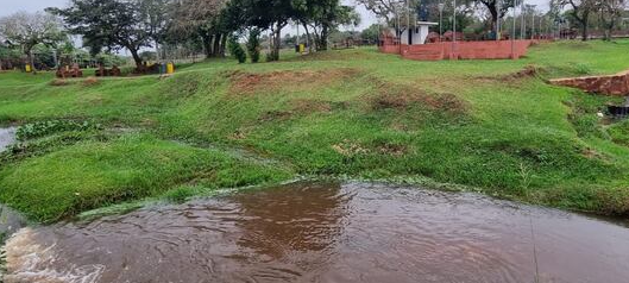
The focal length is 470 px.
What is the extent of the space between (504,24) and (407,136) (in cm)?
6329

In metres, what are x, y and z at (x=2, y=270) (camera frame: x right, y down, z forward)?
(-4.55, 1.88, 7.22)

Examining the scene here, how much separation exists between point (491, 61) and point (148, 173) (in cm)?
2217

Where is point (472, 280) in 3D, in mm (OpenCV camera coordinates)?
(2456, 2140, 7375)

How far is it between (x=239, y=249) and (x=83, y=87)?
89.0 ft

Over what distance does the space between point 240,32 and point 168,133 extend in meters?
21.6

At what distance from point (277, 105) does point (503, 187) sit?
9858 mm

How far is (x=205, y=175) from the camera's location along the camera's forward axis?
1302 cm

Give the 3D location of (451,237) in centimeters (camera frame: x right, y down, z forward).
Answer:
(258, 179, 892)

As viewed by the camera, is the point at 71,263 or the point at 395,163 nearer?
the point at 71,263

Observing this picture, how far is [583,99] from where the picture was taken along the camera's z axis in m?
18.9

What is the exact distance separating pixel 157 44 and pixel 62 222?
37.0m

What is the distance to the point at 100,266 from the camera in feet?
27.3

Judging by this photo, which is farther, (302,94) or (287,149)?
(302,94)

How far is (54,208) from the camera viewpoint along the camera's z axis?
10.8 m

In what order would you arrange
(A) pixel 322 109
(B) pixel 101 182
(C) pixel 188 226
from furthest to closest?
(A) pixel 322 109, (B) pixel 101 182, (C) pixel 188 226

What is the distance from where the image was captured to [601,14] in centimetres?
4795

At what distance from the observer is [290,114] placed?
17657mm

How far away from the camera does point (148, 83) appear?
94.9 feet

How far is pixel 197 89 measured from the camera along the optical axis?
24586 mm

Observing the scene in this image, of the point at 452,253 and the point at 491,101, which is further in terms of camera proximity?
the point at 491,101

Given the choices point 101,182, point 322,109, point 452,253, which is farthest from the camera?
point 322,109

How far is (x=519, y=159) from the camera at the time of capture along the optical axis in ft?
39.5
